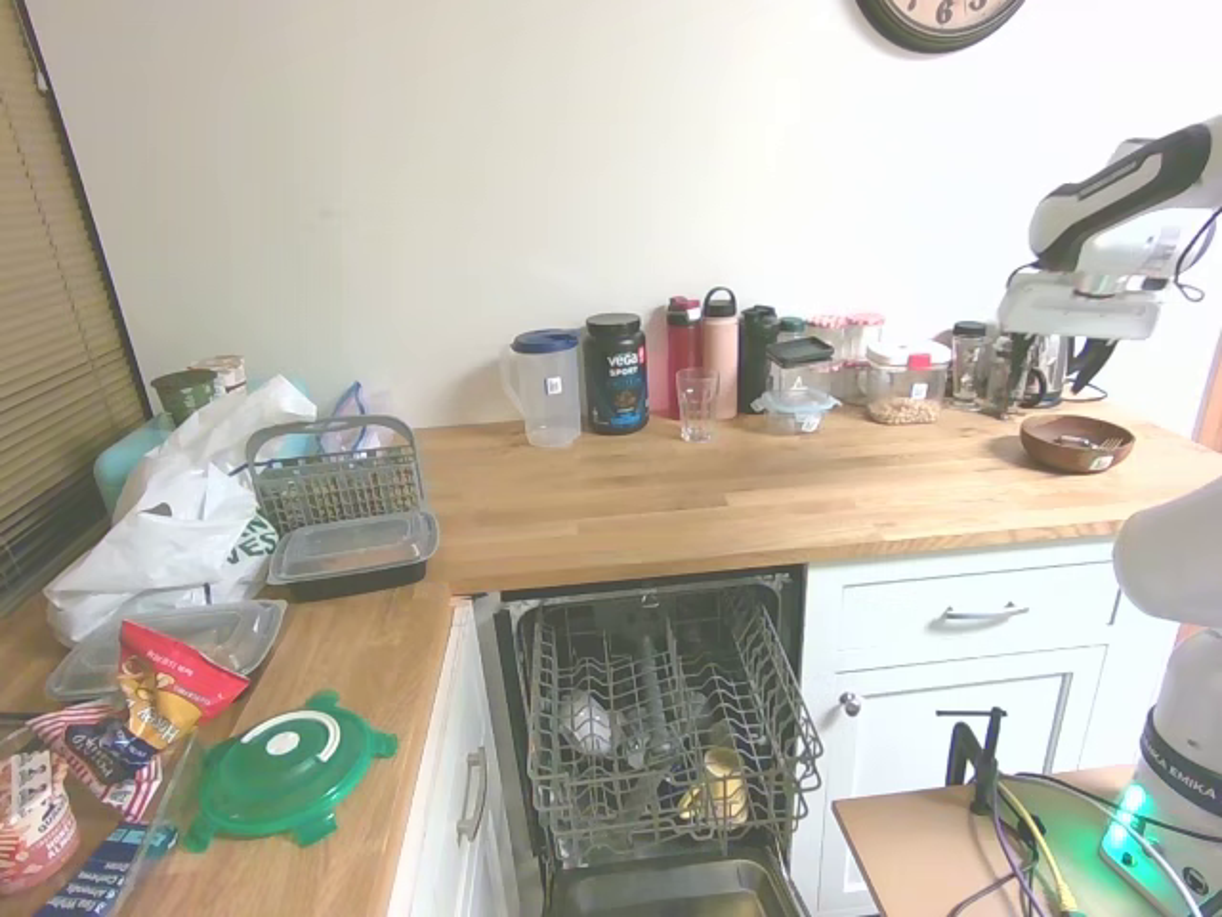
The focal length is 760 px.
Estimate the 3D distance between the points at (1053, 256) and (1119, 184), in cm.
12.0
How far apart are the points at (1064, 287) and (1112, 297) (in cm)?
5.9
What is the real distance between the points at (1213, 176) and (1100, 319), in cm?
37.5
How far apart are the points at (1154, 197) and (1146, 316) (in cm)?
35.1
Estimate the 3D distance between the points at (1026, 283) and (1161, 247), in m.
0.178
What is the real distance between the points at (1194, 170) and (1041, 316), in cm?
35.9
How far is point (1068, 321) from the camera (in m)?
1.033
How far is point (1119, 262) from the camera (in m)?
0.864
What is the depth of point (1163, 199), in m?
0.722
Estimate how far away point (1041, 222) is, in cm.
88.3
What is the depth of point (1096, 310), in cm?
101.8
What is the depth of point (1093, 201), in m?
0.804
